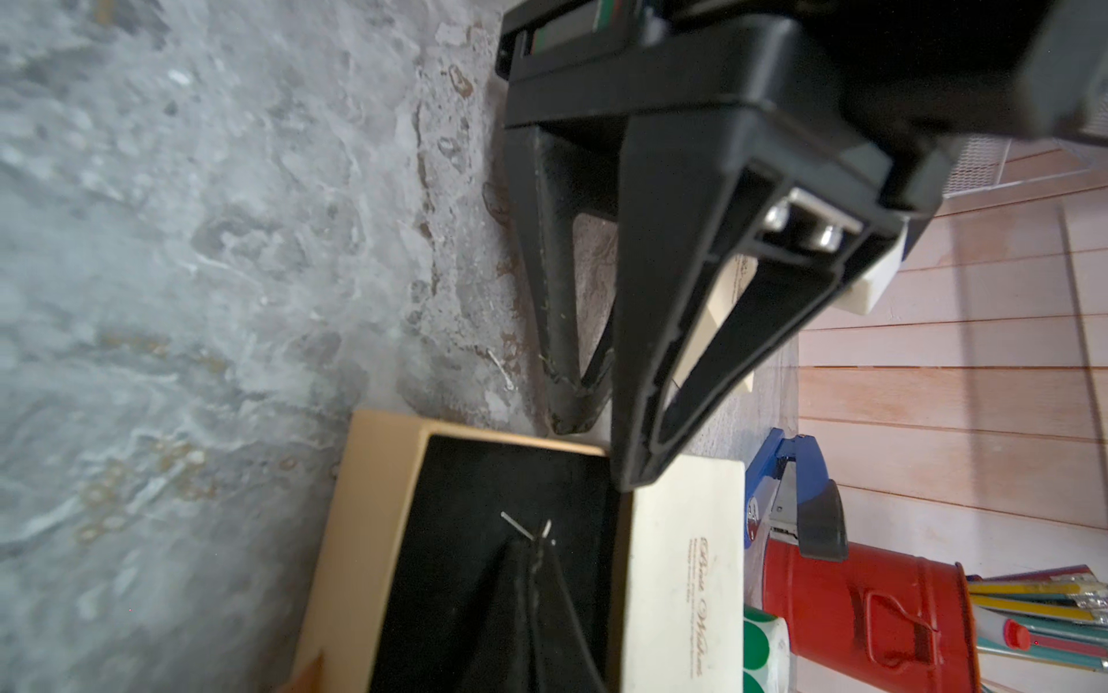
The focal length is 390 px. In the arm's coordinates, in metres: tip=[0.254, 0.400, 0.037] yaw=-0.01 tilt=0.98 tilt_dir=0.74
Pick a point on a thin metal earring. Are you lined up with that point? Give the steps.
Thin metal earring: at (516, 525)
Going straight down, the gripper lands at: (478, 541)
Offset right in the picture ≈ -0.003 m
Offset up in the picture ≈ 0.008 m
Picture right, in the arm's axes = (cos(yaw), sin(yaw)) = (cos(-0.01), sin(-0.01)) = (1.000, -0.010)
Picture up, in the arm's axes = (-sin(yaw), cos(yaw)) = (0.010, 1.000)
Move = offset right * picture right + offset up * picture up = -0.003 * (1.000, -0.010) + 0.008 * (0.010, 1.000) = (-0.003, 0.008) m
New position = tip + move = (0.254, 0.400) + (-0.003, 0.008) = (0.251, 0.408) m
Length of the move = sqrt((-0.003)^2 + 0.008^2) = 0.009 m
Lined up (within 0.02 m)? 0.009 < 0.02, so yes
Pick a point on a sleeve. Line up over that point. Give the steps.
Sleeve: at (677, 540)
Going straight down, the gripper lands at: (478, 541)
Offset right in the picture ≈ 0.052 m
Offset up in the picture ≈ -0.004 m
Picture right, in the arm's axes = (cos(yaw), sin(yaw)) = (cos(-0.01), sin(-0.01)) = (1.000, -0.010)
Picture up, in the arm's axes = (-sin(yaw), cos(yaw)) = (0.010, 1.000)
Move = offset right * picture right + offset up * picture up = 0.052 * (1.000, -0.010) + (-0.004) * (0.010, 1.000) = (0.052, -0.005) m
New position = tip + move = (0.254, 0.400) + (0.052, -0.005) = (0.306, 0.395) m
Length of the move = sqrt(0.052^2 + (-0.005)^2) = 0.052 m
Already lined up (within 0.02 m)? 0.052 >= 0.02, so no
